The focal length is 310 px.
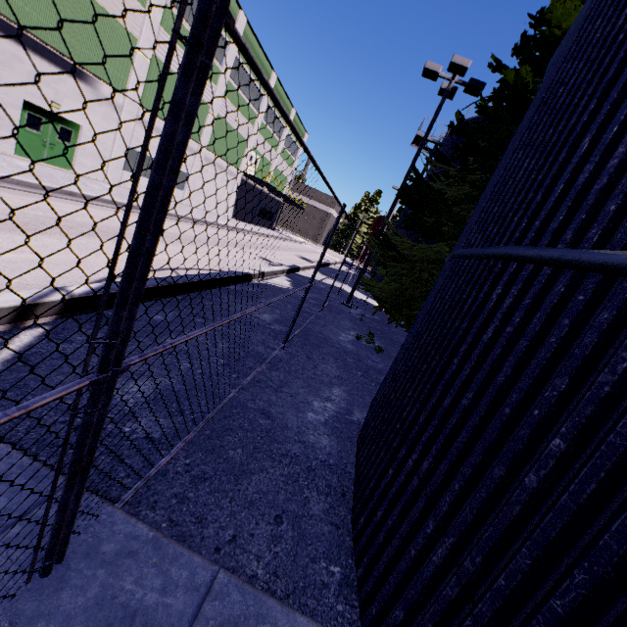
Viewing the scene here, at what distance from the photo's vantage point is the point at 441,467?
86.7 inches

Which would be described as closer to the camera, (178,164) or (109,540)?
(178,164)

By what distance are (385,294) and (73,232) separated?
32.2 ft

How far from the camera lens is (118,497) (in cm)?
248

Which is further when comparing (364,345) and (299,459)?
(364,345)

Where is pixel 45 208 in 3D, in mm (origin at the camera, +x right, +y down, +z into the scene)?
(-8066, -3170, 9438)

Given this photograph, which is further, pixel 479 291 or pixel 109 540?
pixel 479 291

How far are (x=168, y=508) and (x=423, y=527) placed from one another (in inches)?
78.1

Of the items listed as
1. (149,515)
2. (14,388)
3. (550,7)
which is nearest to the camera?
(149,515)

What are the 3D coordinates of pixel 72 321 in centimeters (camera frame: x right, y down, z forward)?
(-381, 13, 495)

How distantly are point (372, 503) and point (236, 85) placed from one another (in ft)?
109

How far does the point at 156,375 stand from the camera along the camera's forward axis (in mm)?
4109

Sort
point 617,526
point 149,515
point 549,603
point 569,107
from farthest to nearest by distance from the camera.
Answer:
point 569,107 > point 149,515 > point 549,603 > point 617,526

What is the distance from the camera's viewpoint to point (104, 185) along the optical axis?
59.7 feet

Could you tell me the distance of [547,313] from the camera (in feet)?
6.12

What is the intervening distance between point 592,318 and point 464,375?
954 millimetres

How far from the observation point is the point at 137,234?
4.21 ft

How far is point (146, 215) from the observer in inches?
49.8

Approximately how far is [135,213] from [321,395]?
14.1 metres

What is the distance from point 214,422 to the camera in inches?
146

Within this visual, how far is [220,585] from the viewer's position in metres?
2.08

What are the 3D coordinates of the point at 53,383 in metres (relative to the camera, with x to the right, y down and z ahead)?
(-2.83, 0.76, 3.41)

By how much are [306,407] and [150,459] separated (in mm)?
2423
